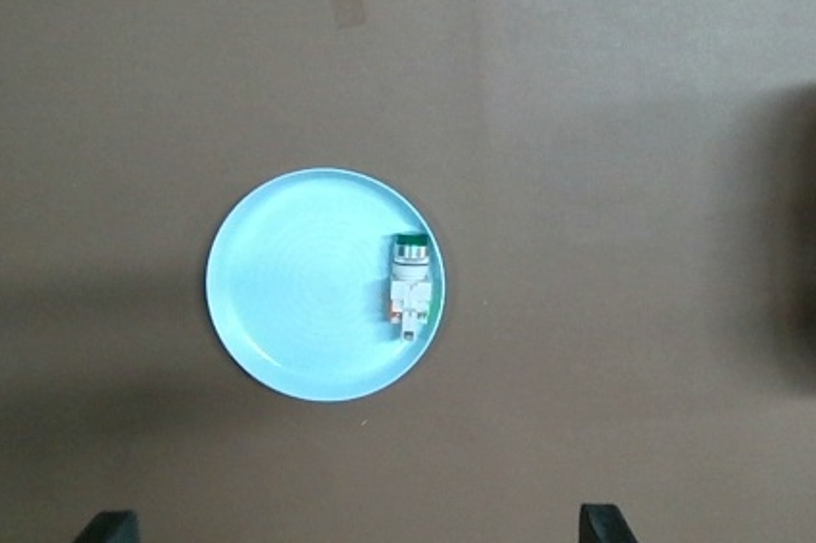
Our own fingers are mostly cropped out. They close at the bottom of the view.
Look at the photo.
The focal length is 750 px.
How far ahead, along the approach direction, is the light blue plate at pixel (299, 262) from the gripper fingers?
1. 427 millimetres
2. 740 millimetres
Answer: 1. 427 millimetres
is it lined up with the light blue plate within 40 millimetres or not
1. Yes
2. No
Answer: 2. No
